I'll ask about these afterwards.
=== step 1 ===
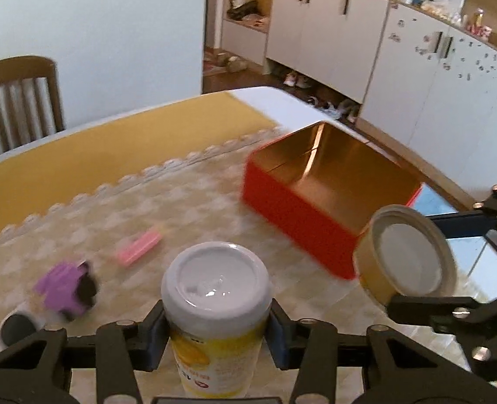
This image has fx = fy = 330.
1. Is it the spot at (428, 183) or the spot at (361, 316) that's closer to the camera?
the spot at (361, 316)
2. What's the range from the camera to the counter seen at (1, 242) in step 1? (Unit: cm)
~30.9 cm
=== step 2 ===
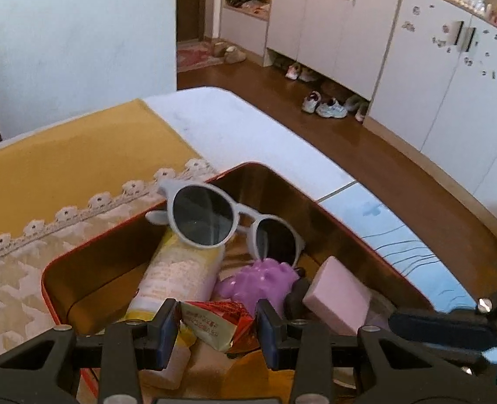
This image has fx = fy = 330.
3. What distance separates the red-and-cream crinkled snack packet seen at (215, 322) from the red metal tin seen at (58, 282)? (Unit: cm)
~10.9 cm
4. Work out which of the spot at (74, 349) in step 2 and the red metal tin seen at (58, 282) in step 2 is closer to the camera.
the spot at (74, 349) in step 2
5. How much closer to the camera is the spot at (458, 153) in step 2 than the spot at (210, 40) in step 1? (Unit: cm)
142.1 cm
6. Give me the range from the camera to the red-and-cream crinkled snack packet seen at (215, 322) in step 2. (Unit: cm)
~13.4 cm
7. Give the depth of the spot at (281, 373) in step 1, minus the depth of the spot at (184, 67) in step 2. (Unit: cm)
-204.7 cm
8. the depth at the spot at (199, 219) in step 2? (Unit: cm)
~20.3 cm
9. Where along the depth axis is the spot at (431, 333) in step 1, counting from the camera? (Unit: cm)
~30.4 cm
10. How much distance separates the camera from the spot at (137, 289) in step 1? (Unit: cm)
~30.3 cm
